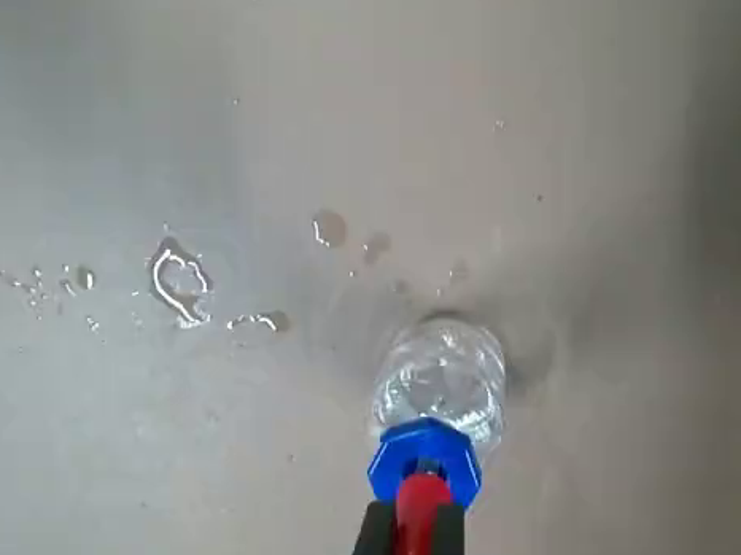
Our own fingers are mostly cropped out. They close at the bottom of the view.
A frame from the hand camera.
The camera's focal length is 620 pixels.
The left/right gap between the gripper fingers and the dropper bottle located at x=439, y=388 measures 4 millimetres to the right.
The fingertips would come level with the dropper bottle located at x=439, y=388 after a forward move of 75 millimetres.
